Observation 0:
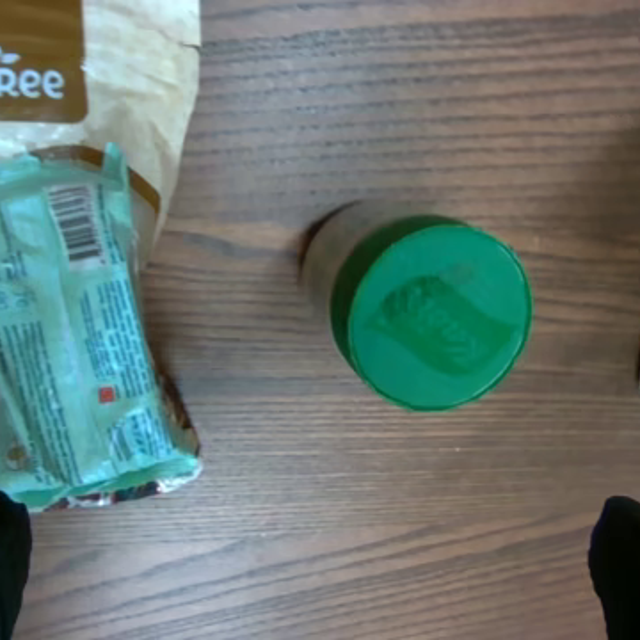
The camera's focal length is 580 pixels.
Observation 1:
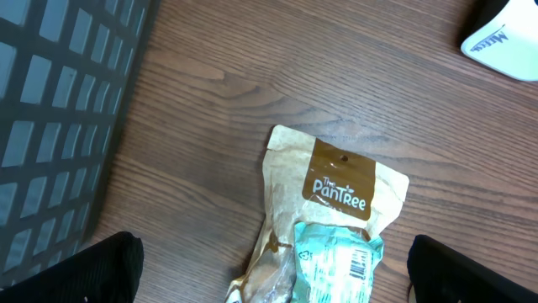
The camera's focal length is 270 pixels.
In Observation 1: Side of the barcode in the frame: right.
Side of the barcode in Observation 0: left.
